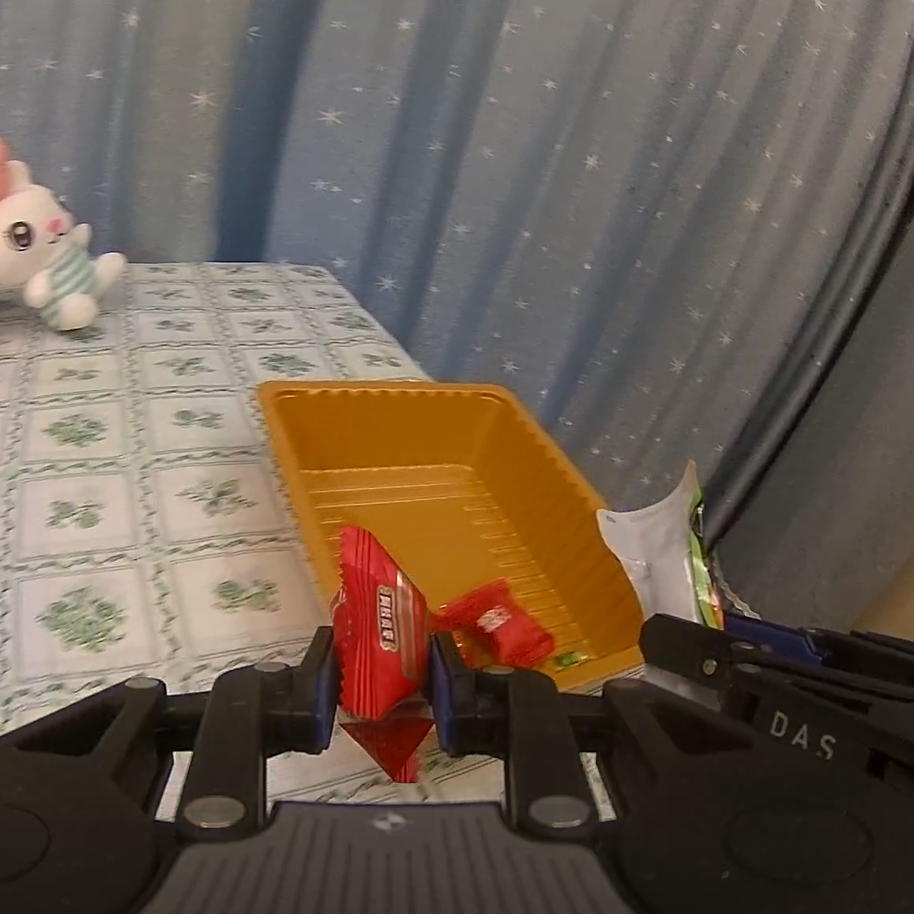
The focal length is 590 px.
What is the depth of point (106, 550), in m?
0.333
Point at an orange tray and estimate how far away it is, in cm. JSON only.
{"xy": [453, 475], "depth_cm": 47.5}
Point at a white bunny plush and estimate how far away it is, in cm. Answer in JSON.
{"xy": [28, 240], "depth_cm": 42.3}
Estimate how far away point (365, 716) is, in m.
0.119
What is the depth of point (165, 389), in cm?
46.5
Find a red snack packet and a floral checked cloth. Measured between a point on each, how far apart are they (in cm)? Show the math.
Red snack packet: pixel (379, 607), depth ≈ 13.1 cm
Floral checked cloth: pixel (116, 532), depth ≈ 34.4 cm
Gap across the image ≈ 16.9 cm
Depth gap = 34.4 - 13.1 = 21.3 cm
Total distance = √(gap across the image² + depth gap²) = √(16.9² + 21.3²) = 27.2 cm
